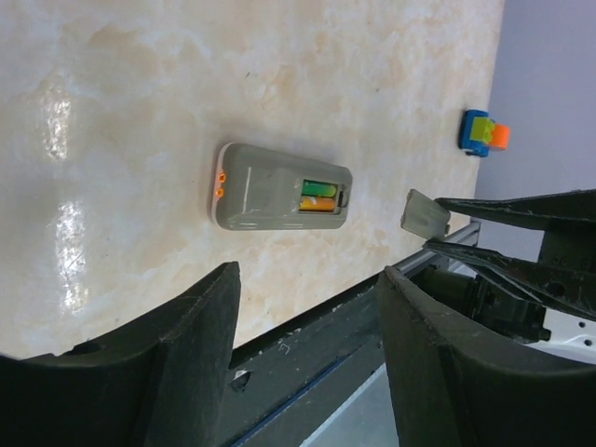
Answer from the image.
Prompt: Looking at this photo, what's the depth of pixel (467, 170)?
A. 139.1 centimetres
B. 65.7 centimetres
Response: B.

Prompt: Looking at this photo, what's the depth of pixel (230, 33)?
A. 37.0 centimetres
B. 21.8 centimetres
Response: B.

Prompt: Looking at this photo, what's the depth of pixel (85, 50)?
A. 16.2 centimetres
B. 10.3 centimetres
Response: A.

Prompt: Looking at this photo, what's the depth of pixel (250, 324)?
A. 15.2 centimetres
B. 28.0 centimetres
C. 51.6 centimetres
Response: B.

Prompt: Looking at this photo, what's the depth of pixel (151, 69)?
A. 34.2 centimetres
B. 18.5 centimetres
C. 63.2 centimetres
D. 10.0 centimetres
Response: B.

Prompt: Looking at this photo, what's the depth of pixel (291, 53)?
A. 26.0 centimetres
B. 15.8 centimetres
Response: A.

